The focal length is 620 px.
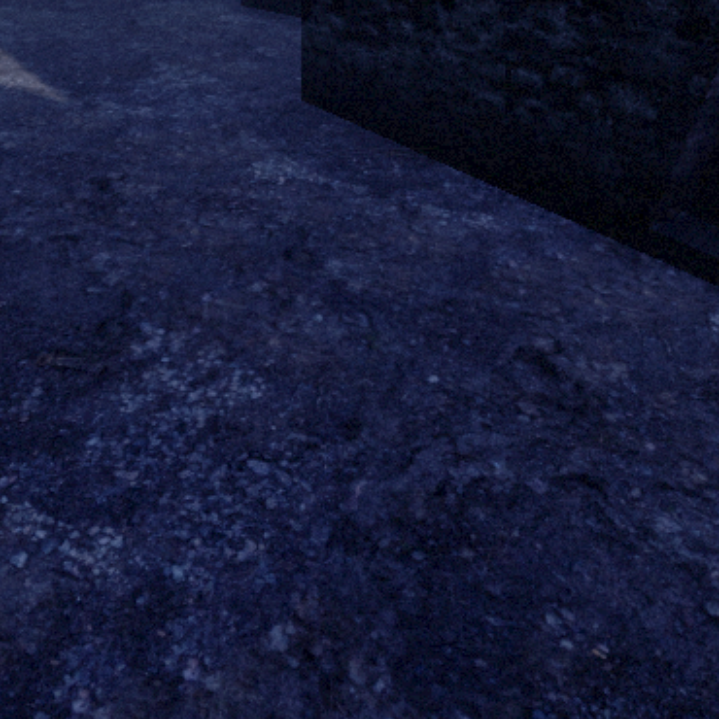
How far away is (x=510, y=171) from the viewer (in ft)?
15.6

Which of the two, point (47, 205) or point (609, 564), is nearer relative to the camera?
point (609, 564)

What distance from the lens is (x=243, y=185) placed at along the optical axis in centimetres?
468

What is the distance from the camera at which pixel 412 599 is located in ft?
7.05

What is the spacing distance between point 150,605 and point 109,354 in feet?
4.80

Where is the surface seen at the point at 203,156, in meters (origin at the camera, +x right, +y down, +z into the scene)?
(-1.26, -1.57, 5.05)

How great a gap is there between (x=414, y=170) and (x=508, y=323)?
6.63ft

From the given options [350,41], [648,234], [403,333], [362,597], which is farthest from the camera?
[350,41]

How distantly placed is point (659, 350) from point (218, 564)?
255 centimetres

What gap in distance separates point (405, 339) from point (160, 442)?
4.58 ft

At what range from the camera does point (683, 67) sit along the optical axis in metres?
3.71

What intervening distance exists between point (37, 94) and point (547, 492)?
19.4 ft

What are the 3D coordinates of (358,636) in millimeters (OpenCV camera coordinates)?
(-6, 944, 2020)

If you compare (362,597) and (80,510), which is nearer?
(362,597)

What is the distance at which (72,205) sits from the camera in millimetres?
4289

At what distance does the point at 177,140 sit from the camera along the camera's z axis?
5261 millimetres

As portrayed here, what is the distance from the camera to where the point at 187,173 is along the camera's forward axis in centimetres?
478

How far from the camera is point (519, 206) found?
15.3 ft

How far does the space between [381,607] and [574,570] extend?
2.45 feet

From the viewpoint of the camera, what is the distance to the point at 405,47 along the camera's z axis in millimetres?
5044

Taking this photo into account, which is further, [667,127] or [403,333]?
[667,127]

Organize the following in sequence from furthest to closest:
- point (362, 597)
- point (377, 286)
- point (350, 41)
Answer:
1. point (350, 41)
2. point (377, 286)
3. point (362, 597)

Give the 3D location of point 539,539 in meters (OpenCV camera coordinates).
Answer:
(0.69, 0.71, 2.41)
